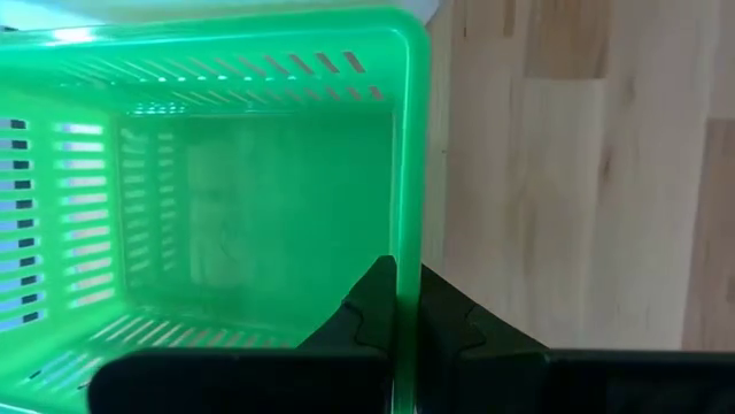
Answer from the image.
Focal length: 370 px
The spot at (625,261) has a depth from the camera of 7 inches.
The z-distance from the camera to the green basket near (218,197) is 8 inches.
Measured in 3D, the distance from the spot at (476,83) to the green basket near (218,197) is 6 inches.
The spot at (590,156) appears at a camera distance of 7 inches.
